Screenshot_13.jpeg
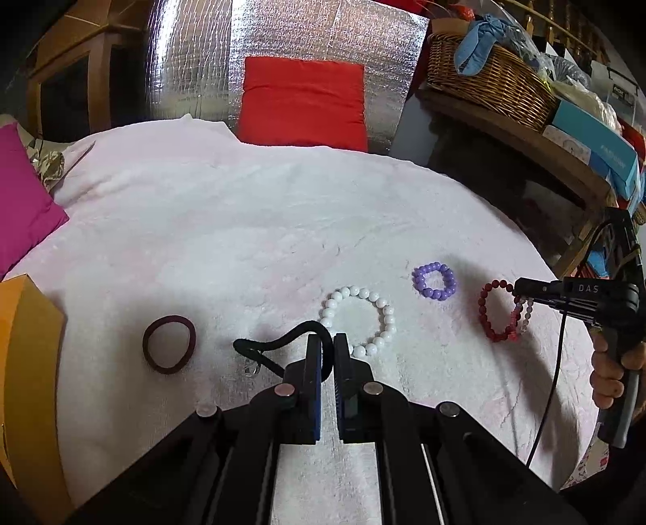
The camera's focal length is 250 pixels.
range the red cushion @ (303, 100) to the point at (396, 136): 0.466 meters
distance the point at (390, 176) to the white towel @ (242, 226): 0.351 meters
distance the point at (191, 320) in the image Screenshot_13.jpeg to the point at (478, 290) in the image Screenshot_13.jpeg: 0.309 meters
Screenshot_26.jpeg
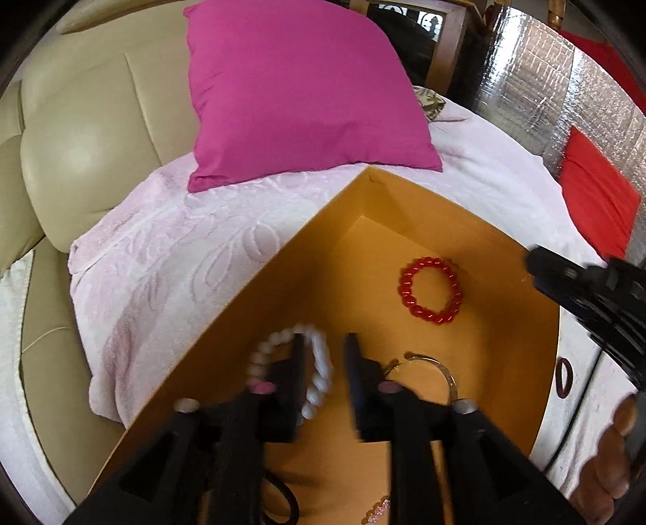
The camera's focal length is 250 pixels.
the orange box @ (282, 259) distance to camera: 0.148 meters
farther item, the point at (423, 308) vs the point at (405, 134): the point at (405, 134)
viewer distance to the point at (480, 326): 0.178 meters
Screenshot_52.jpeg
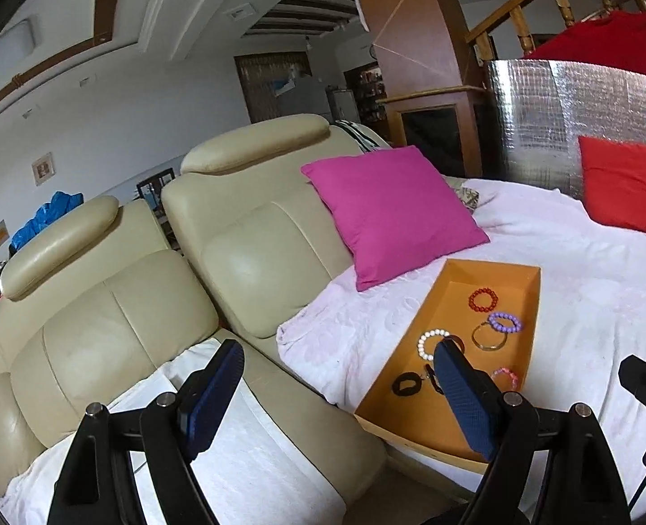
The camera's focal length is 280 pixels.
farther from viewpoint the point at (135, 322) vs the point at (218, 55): the point at (218, 55)
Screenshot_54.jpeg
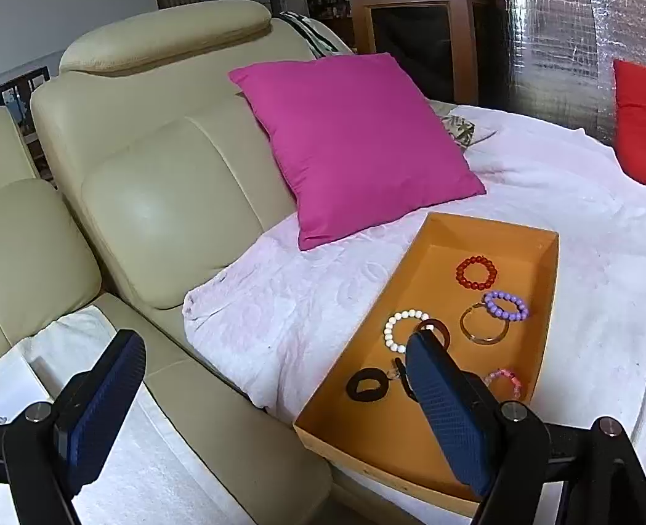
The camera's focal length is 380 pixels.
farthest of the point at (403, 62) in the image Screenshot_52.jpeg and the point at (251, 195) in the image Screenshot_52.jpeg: the point at (403, 62) in the image Screenshot_52.jpeg
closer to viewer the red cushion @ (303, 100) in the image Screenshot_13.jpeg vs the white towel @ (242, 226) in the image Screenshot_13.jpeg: the white towel
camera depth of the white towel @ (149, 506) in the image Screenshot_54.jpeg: 0.284 meters
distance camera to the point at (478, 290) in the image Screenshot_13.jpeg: 0.261 meters
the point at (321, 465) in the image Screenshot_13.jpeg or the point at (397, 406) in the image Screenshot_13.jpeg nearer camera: the point at (397, 406) in the image Screenshot_13.jpeg
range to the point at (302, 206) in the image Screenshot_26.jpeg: 0.255 meters
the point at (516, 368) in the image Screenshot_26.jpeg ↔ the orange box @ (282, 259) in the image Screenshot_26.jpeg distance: 0.200 meters
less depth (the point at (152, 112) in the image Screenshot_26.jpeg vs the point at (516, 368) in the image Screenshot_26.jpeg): the point at (516, 368) in the image Screenshot_26.jpeg
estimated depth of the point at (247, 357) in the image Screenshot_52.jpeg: 0.563 meters
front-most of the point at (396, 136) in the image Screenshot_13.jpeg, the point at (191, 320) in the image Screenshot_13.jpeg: the point at (191, 320) in the image Screenshot_13.jpeg
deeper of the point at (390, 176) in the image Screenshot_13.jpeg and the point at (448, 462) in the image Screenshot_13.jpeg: the point at (390, 176) in the image Screenshot_13.jpeg
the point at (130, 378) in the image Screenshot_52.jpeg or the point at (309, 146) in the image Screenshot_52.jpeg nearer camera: the point at (130, 378) in the image Screenshot_52.jpeg
